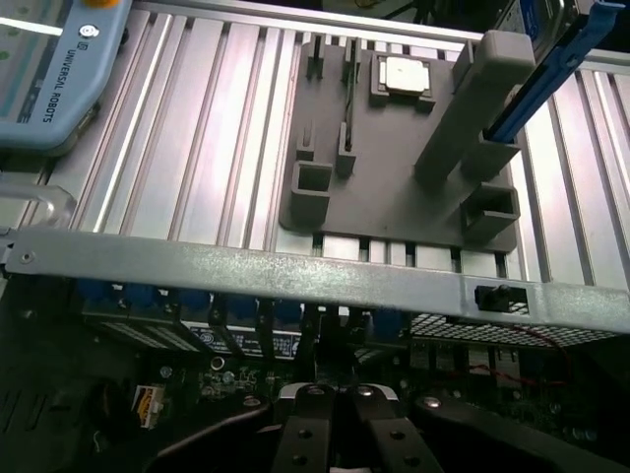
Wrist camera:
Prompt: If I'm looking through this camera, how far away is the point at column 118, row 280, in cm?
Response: 13.0 cm.

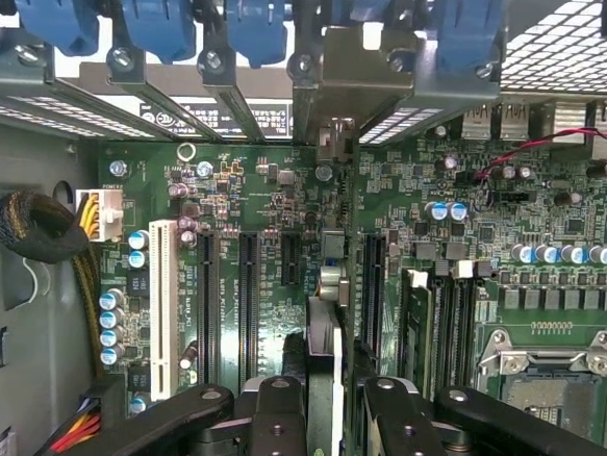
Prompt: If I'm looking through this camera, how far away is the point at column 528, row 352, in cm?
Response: 21.0 cm.

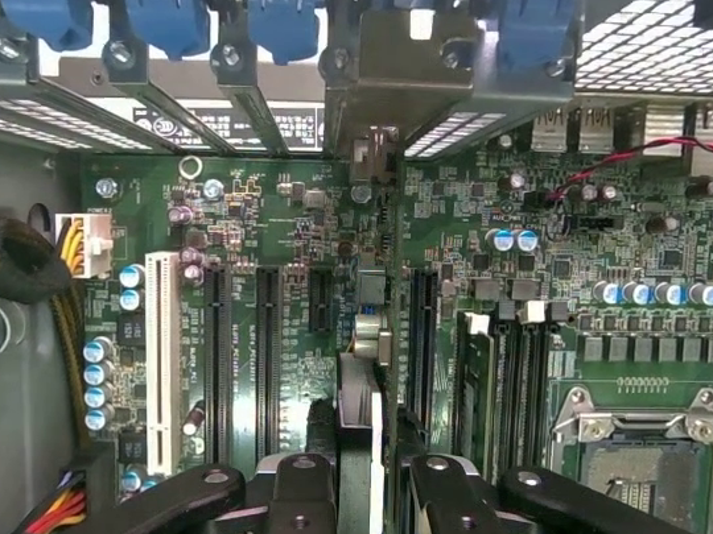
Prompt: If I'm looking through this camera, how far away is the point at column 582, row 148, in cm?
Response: 19.4 cm.

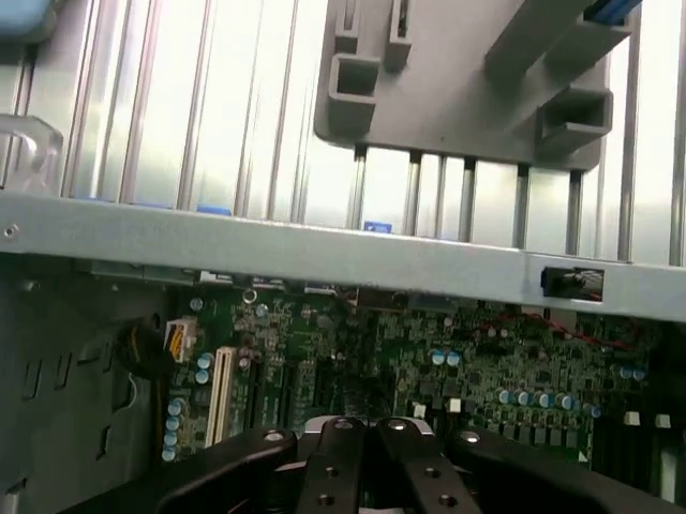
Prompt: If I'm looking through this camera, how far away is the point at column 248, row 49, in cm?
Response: 30.0 cm.

